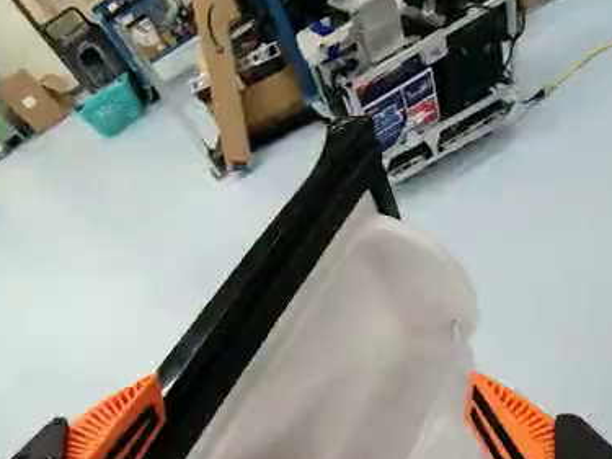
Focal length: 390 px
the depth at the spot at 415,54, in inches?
51 inches.

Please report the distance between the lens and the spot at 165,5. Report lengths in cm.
405 centimeters.

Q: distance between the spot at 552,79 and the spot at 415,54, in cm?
72 centimeters.

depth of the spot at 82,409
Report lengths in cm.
139 centimeters.

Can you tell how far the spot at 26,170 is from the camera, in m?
4.79 meters.

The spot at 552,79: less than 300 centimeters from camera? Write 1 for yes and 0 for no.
1

